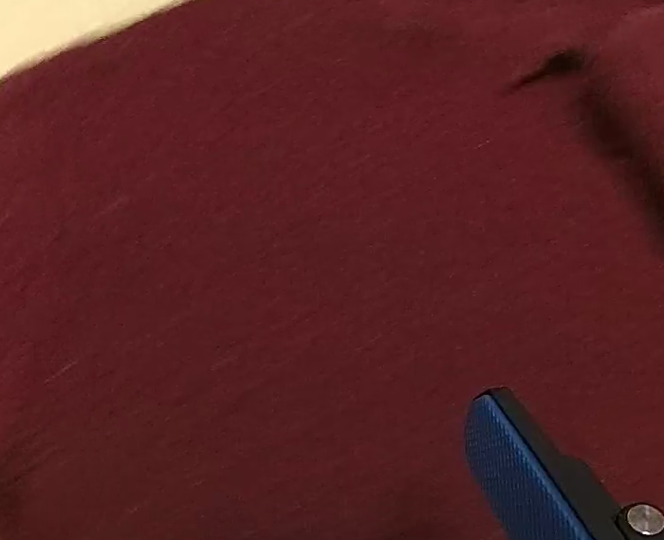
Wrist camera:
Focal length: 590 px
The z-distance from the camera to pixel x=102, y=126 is 8.2 inches.
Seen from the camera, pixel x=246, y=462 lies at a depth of 7.0 inches.
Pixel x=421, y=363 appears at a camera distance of 7.6 inches.
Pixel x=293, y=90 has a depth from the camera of 8.6 inches.
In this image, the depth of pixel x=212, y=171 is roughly 8.1 inches.
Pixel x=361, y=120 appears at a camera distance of 8.5 inches.
